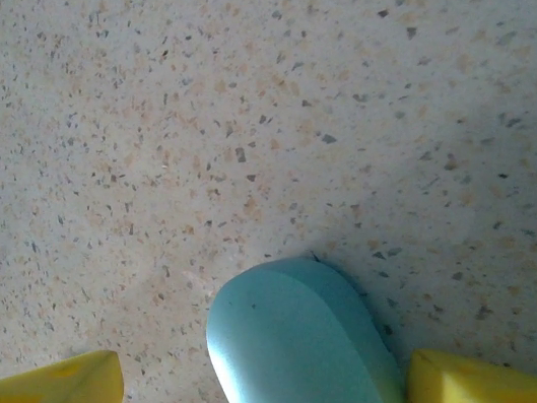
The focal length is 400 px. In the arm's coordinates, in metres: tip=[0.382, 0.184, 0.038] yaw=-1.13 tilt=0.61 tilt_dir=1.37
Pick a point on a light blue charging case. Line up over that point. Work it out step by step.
Light blue charging case: pixel (301, 370)
Spot straight below the gripper: (263, 369)
Error right in the picture ~ 0.010 m
Error up in the picture ~ 0.002 m
Picture right, in the arm's axes = (cos(yaw), sin(yaw)) = (cos(-1.13), sin(-1.13)) = (0.427, -0.904)
Picture up, in the arm's axes = (-sin(yaw), cos(yaw)) = (0.904, 0.427)
Move = error right * picture right + error up * picture up = 0.010 * (0.427, -0.904) + 0.002 * (0.904, 0.427) = (0.006, -0.008) m
Goal = tip + move = (0.382, 0.184) + (0.006, -0.008) = (0.388, 0.176) m
Distance to move = sqrt(0.006**2 + (-0.008)**2) = 0.010 m
Lined up already (within 0.02 m)? 0.010 < 0.02, so yes
